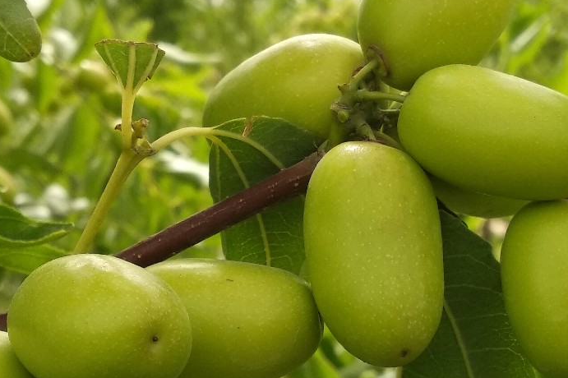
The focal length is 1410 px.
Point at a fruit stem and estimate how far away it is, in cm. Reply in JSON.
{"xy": [108, 198], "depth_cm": 22.1}
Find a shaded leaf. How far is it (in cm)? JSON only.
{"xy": [251, 170], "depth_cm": 24.4}
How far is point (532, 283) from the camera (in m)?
0.207
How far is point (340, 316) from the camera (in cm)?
20.6
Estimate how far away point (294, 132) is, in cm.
23.4
